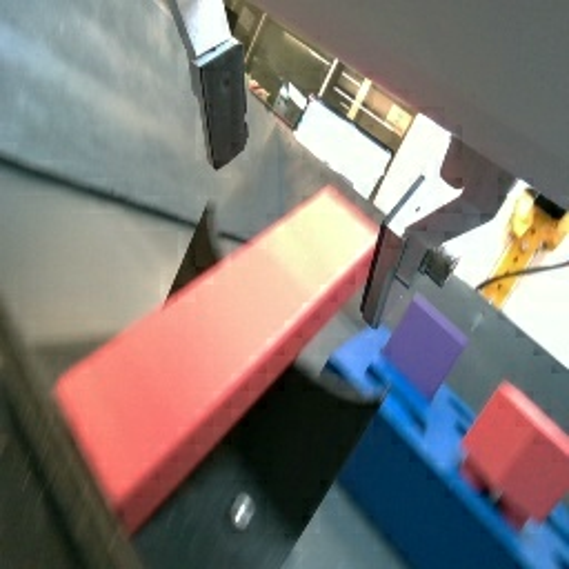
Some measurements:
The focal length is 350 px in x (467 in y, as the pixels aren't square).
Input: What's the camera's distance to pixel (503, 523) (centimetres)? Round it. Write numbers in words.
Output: Twenty-one centimetres
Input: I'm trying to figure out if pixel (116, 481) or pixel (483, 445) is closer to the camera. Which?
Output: Pixel (116, 481)
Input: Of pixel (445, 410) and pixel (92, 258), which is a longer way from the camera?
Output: Pixel (445, 410)
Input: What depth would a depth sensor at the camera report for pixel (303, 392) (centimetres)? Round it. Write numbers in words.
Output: Sixteen centimetres
